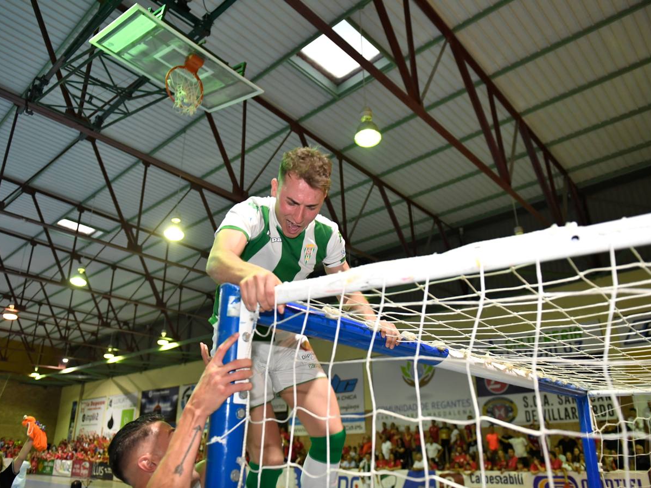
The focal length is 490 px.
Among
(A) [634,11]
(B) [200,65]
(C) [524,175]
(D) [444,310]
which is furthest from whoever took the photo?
(D) [444,310]

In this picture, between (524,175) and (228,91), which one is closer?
(228,91)

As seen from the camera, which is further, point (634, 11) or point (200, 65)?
point (634, 11)

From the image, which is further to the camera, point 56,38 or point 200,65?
point 56,38

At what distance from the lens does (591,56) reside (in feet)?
29.6

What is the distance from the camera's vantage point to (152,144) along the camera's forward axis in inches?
468

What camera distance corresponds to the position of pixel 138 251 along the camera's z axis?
40.8 feet

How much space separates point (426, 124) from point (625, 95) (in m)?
3.87

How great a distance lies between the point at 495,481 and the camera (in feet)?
33.8

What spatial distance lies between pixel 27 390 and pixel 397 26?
33658 mm

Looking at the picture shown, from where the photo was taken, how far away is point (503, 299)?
6.35ft

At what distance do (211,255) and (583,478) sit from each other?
9.37 metres

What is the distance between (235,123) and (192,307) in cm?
1414

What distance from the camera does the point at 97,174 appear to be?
1318cm

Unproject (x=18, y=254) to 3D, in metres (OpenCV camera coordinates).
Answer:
(-11.59, 0.38, 18.20)

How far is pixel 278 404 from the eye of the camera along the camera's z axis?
1920 cm

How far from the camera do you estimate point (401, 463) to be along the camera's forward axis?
43.8 ft

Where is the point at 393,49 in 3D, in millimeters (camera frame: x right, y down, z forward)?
(1072, -3080, 7787)

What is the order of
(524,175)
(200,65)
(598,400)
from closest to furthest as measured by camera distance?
(200,65) → (598,400) → (524,175)

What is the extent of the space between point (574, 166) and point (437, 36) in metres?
5.68

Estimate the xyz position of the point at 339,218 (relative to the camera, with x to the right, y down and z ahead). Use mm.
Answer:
(411, -776, 14793)

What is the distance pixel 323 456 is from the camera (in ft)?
8.60

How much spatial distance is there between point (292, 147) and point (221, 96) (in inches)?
189
